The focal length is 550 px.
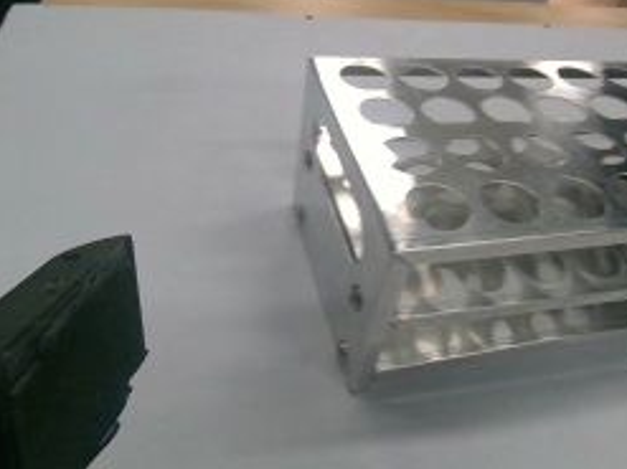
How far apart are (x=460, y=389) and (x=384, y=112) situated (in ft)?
0.334

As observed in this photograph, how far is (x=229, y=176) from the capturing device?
27.0cm

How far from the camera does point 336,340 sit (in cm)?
20.2

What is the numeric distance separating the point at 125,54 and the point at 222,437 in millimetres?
260

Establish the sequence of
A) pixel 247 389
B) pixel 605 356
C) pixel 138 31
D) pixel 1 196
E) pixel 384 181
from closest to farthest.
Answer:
1. pixel 384 181
2. pixel 247 389
3. pixel 605 356
4. pixel 1 196
5. pixel 138 31

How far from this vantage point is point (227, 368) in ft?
0.633

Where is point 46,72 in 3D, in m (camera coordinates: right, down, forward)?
(-0.152, -0.093, 0.322)

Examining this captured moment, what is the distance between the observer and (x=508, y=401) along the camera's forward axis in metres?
0.194

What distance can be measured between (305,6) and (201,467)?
41.3 cm

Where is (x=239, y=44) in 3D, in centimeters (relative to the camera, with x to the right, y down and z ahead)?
(-4.8, -12.6, 37.1)

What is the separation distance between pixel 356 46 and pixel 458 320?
0.882 feet

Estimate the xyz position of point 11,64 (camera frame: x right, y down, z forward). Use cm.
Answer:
(-17.3, -9.8, 32.3)

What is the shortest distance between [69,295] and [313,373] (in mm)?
132

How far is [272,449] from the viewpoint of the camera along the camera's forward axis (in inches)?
6.80

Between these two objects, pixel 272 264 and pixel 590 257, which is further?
pixel 272 264

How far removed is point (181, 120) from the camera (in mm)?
300

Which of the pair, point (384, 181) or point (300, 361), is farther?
point (300, 361)

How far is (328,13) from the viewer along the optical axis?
1.554ft

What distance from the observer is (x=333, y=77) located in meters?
0.200

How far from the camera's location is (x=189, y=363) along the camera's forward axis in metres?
0.193

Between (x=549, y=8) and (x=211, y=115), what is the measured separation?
1.336ft

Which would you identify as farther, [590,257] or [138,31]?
[138,31]

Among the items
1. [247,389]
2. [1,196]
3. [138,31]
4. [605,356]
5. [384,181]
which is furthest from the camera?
[138,31]
